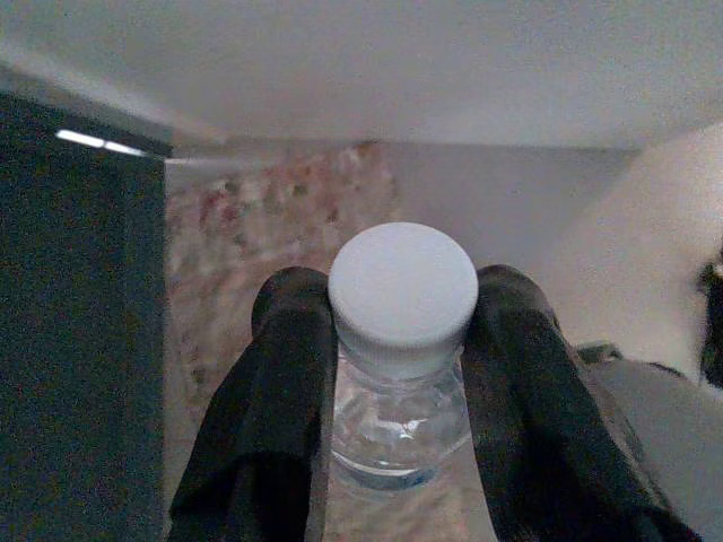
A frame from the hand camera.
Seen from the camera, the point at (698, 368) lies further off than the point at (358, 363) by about 51.4 centimetres.
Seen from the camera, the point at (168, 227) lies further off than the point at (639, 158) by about 13.0 centimetres.
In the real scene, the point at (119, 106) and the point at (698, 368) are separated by 79.7 centimetres, point to point.
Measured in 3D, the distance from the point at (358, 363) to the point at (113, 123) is 62.4 centimetres.
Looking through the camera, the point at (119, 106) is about 52.6 centimetres away.
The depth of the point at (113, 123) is 58.4 centimetres.
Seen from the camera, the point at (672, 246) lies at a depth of 60.0 centimetres.
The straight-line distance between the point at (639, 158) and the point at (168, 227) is 69.1 centimetres.
